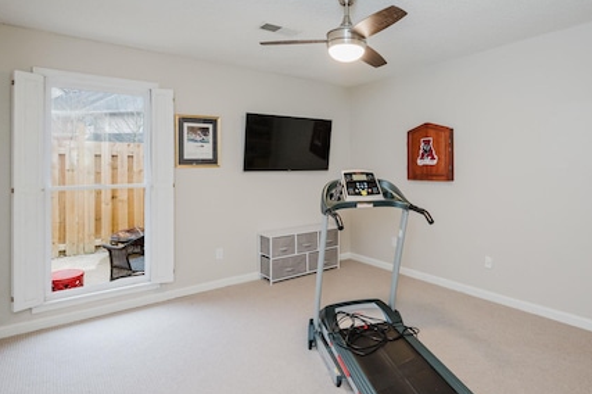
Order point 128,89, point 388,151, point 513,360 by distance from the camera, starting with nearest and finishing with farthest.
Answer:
point 513,360, point 128,89, point 388,151

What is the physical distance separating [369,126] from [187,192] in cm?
254

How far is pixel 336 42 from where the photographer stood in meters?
2.35

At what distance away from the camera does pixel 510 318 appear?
10.7 ft

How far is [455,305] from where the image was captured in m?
3.63

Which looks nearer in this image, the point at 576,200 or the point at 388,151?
the point at 576,200

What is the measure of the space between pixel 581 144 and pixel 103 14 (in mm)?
4062

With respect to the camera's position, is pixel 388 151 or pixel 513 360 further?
pixel 388 151

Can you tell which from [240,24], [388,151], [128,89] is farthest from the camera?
[388,151]

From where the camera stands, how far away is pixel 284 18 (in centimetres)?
296

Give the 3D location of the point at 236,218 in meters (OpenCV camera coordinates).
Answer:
(-0.68, 0.24, 4.67)

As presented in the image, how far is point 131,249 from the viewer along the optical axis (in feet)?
14.8

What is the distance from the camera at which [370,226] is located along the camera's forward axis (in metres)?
5.23

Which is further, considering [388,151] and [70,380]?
[388,151]

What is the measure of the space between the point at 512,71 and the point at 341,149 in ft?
8.56

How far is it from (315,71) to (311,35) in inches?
51.1

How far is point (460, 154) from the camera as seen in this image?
390 cm

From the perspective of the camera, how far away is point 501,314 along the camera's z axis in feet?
11.0

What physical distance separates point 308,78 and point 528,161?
9.67 feet

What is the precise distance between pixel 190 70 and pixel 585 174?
4036 millimetres

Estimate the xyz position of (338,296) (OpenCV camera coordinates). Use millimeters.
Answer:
(487, 1048, 4054)

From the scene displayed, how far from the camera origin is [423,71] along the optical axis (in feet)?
14.0

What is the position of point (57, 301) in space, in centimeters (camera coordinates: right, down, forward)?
(-209, 92, 376)
